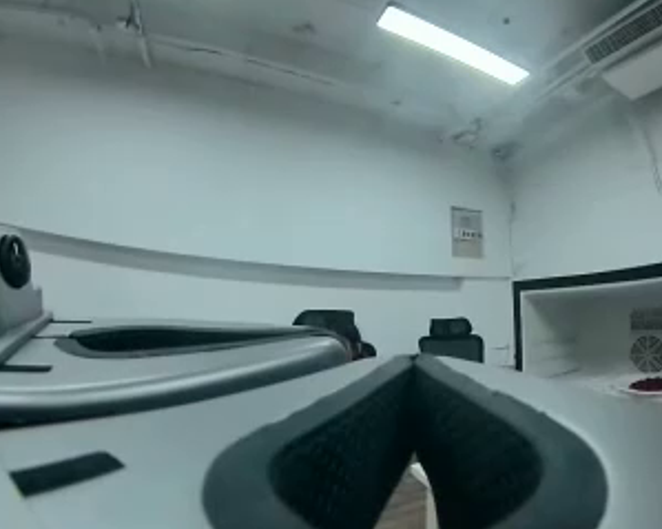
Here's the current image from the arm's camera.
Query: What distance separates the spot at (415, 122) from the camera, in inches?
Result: ~121.3 inches
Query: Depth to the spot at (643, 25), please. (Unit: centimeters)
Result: ~114.3 centimeters
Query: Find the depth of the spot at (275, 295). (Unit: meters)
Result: ~2.569 meters
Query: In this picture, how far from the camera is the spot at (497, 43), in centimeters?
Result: ~213.2 centimeters
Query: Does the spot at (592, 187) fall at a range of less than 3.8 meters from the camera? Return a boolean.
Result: true
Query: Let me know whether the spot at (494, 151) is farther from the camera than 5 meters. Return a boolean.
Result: false
